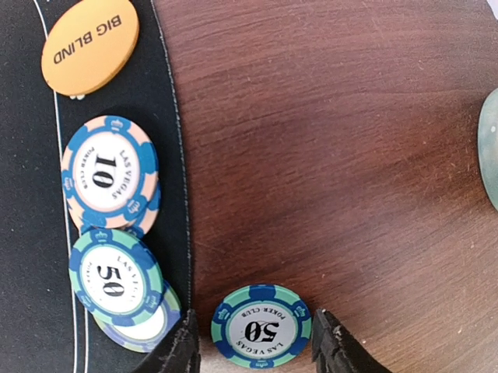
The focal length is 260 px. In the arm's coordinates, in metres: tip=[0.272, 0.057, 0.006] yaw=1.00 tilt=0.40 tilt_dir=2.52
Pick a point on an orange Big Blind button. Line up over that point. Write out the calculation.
Orange Big Blind button: at (90, 43)
Spot straight below the gripper: (257, 325)
Offset right in the image ≈ -0.066 m
Offset up in the image ≈ 0.113 m
Image right, in the arm's axes = (cos(yaw), sin(yaw)) = (cos(1.00), sin(1.00)) = (0.540, 0.841)
Image up, in the arm's axes = (-sin(yaw), cos(yaw)) = (-0.841, 0.540)
Move = offset right × image right + offset up × image up = -0.066 × (0.540, 0.841) + 0.113 × (-0.841, 0.540) = (-0.131, 0.006) m
Goal = tip + move = (0.272, 0.057) + (-0.131, 0.006) = (0.141, 0.063) m
Length of the move = √((-0.131)² + 0.006²) = 0.131 m
Lined up before moving (within 0.02 m)? 0.131 ≥ 0.02, so no
